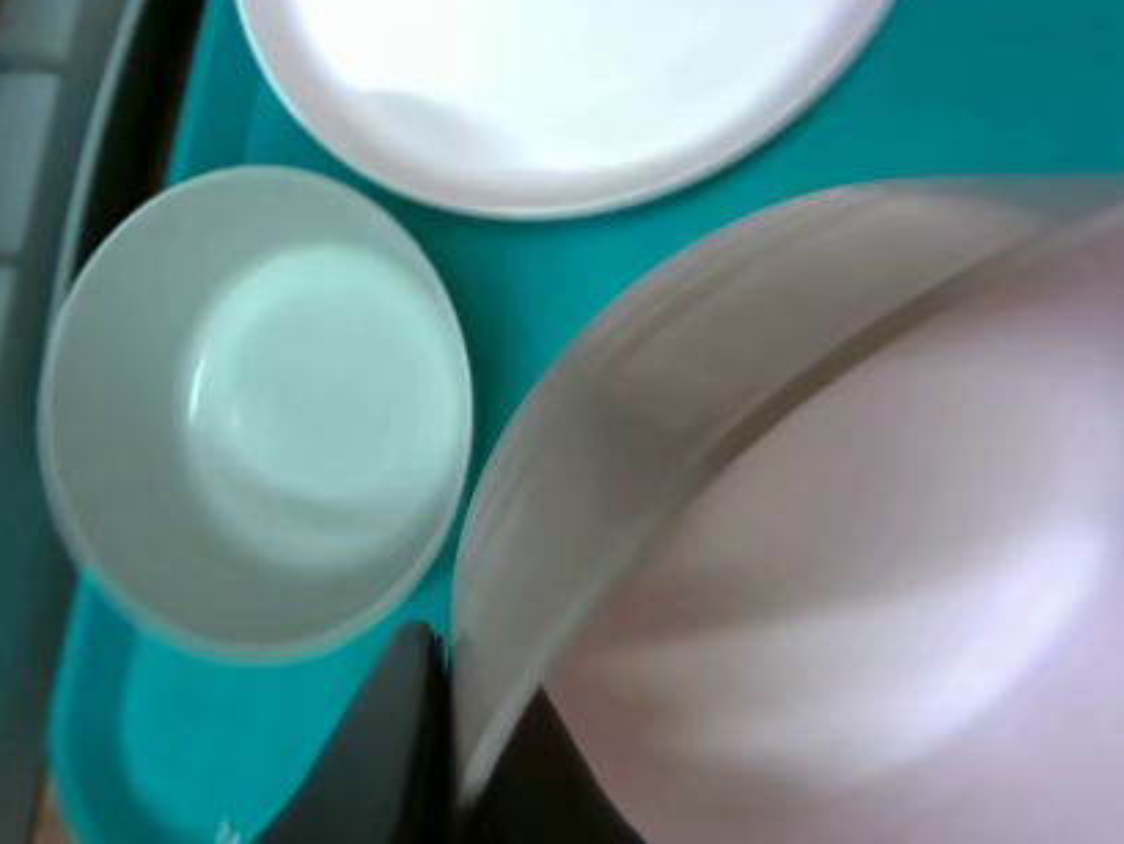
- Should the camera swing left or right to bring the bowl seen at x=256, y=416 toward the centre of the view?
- Left
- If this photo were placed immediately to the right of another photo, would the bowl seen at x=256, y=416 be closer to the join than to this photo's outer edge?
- Yes
